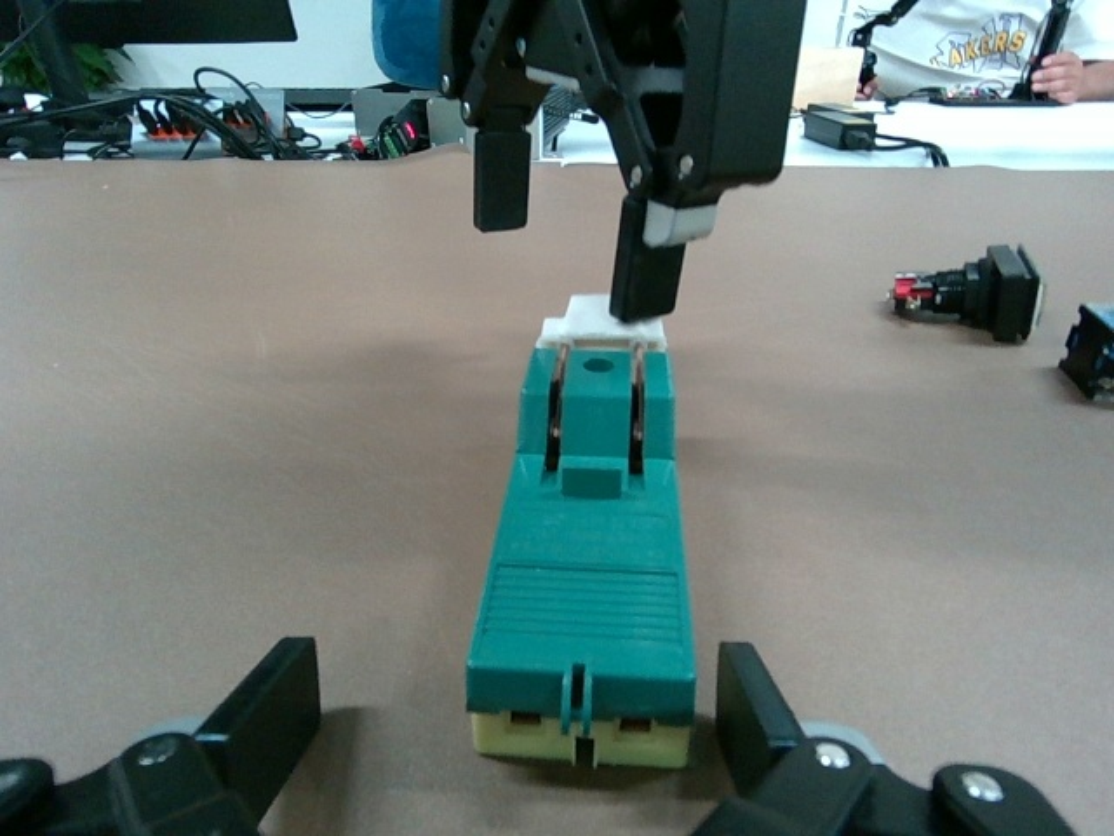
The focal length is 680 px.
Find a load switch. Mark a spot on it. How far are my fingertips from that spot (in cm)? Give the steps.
Where the fingertips would meet: at (520, 680), depth ≈ 16.4 cm
Load switch: at (583, 558), depth ≈ 14.4 cm
Ahead = object depth − fingertip depth = 14.4 − 16.4 = -2.0 cm
Right of the fingertips ≈ 1.5 cm
Down from the fingertips ≈ -3.4 cm
Distance = √(ahead² + right² + down²) = √((-2.0)² + 1.5² + (-3.4)²) = 4.2 cm
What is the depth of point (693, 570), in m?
0.186
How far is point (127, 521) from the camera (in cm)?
20.1
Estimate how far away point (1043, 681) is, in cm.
15.5
